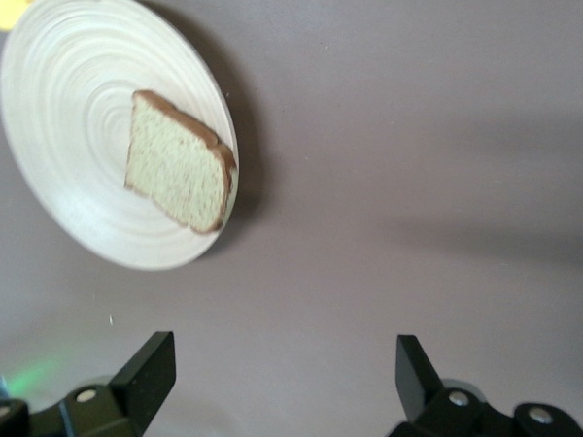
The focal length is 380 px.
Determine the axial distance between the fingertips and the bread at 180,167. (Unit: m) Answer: 0.223 m.
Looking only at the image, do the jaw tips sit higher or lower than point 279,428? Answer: Higher.
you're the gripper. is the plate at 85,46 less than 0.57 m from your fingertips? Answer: Yes.
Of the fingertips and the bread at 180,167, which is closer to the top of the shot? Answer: The bread at 180,167.
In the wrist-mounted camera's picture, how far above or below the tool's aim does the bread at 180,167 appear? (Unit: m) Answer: Up: 0.073 m.
